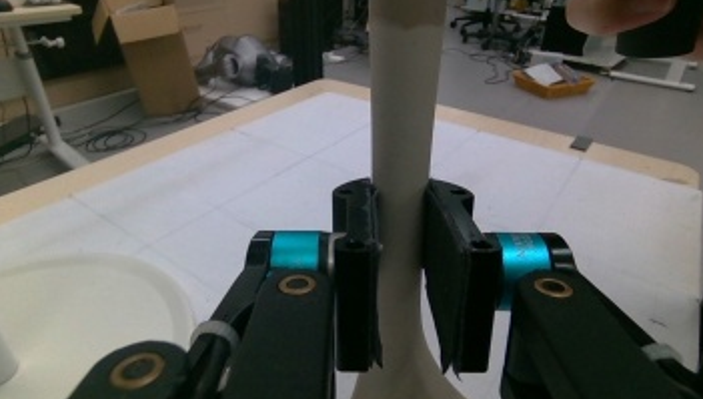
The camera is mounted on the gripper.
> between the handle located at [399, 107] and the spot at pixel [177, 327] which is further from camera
The spot at pixel [177, 327] is farther.
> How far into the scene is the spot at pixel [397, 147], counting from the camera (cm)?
Its depth is about 9.1 centimeters.
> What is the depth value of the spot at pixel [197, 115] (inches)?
88.4 inches, roughly.
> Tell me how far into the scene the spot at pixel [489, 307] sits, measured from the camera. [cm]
Roughly 7.5 centimeters from the viewpoint.
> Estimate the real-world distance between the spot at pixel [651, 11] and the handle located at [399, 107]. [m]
Around 0.107 meters.
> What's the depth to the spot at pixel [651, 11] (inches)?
Estimated at 5.4 inches.
